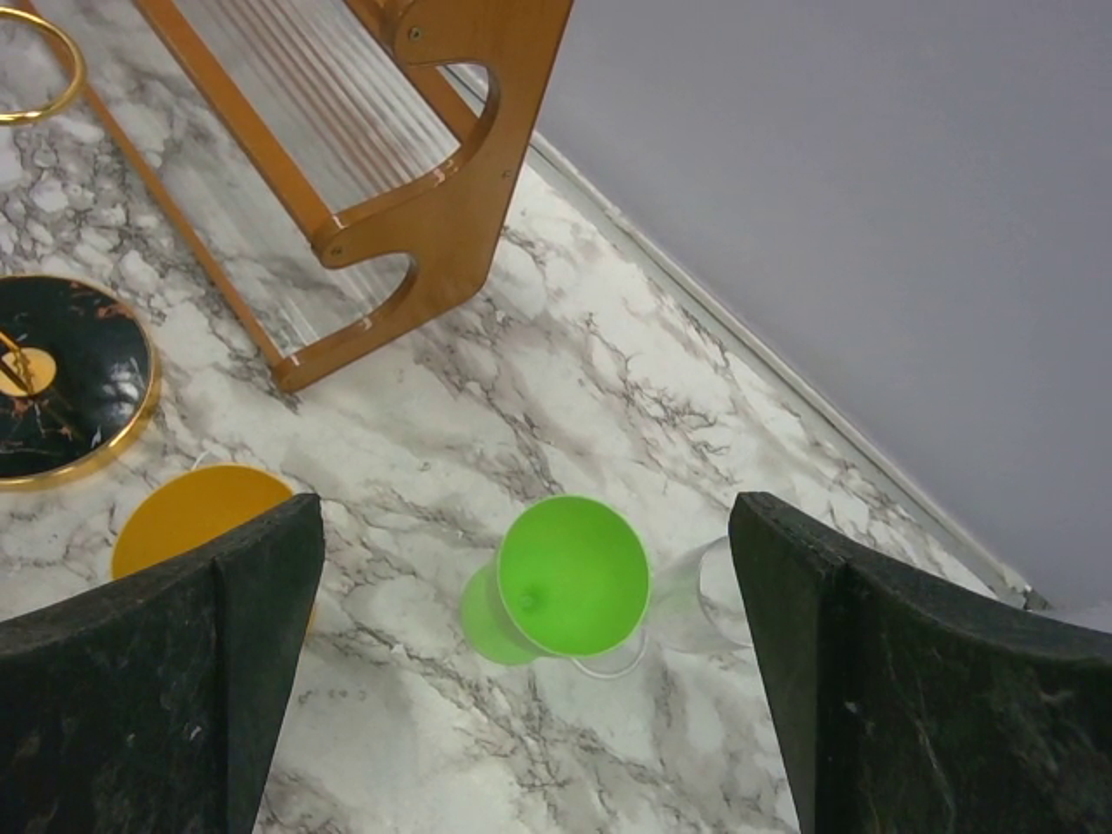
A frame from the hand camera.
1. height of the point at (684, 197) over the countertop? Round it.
It's 0.06 meters up.
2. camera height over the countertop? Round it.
The camera is at 0.51 meters.
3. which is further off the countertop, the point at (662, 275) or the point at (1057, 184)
It's the point at (1057, 184).
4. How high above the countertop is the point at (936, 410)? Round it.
Its height is 0.07 meters.
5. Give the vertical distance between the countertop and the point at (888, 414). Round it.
It's 0.03 meters up.
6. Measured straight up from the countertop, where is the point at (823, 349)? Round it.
It's 0.04 meters up.
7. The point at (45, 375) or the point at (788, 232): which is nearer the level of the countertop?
It's the point at (45, 375).
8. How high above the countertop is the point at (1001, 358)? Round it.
It's 0.15 meters up.
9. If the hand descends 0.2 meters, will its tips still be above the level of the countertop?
Yep.
